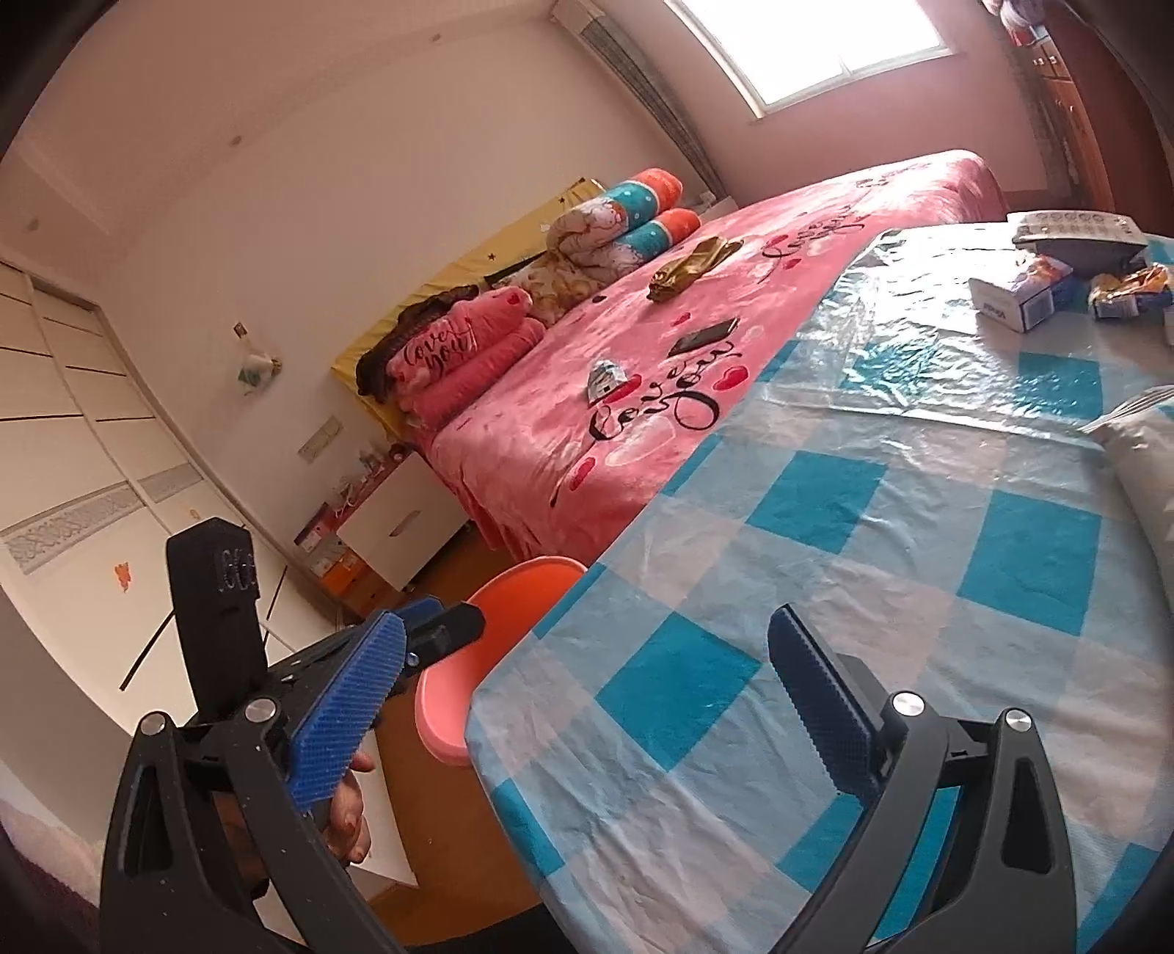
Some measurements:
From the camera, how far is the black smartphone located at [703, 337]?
75.4 centimeters, roughly.

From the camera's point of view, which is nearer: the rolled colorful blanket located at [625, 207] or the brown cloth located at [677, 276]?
The brown cloth is in front.

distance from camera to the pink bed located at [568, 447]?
It's about 73.3 centimeters away.

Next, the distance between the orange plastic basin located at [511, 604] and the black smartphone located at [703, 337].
Roughly 55.6 centimeters in a straight line.

